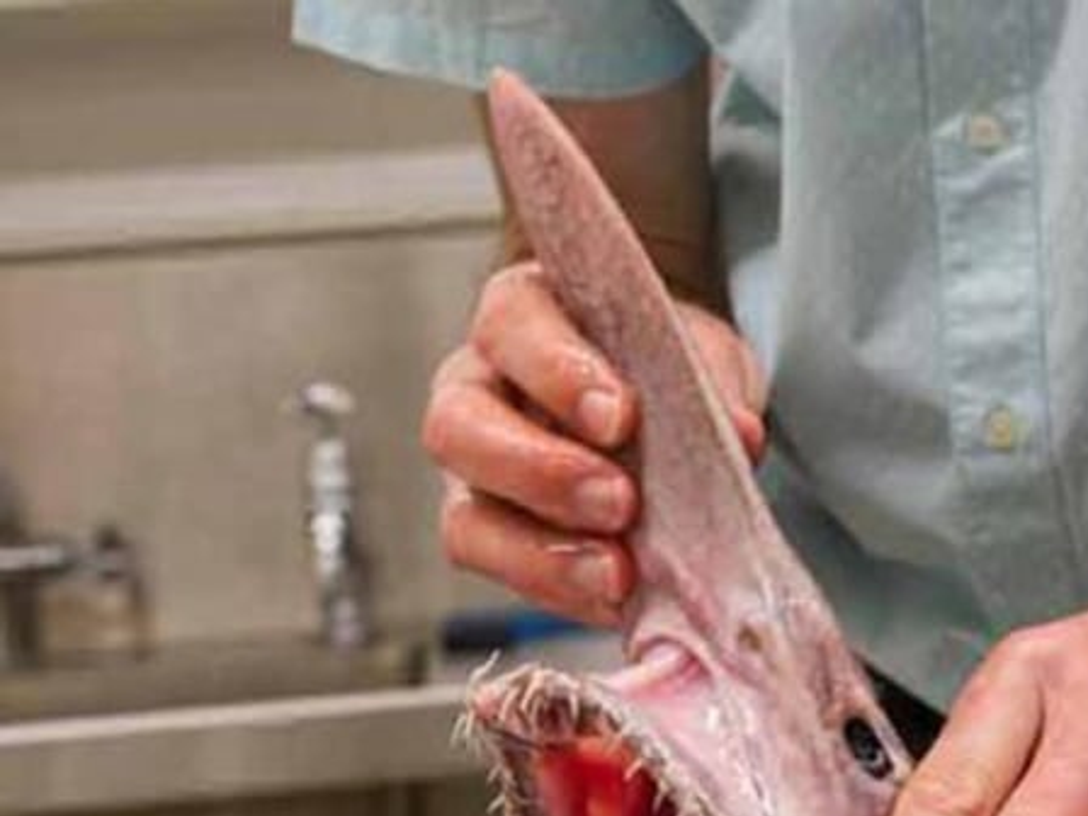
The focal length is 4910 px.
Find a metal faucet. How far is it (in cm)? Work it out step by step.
Location: (333, 518)
Edges: (321, 382), (348, 647)
Size in pixels = √((348 − 321)² + (647 − 382)²) = 266 px
Physical size ≈ 15.0 cm
Depth = focal length × physical size ÷ size in pixels = 4910 × 15.0 ÷ 266 = 276.9 cm
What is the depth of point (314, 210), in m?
2.807
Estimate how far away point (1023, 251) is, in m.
1.518
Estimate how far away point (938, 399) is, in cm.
155.0
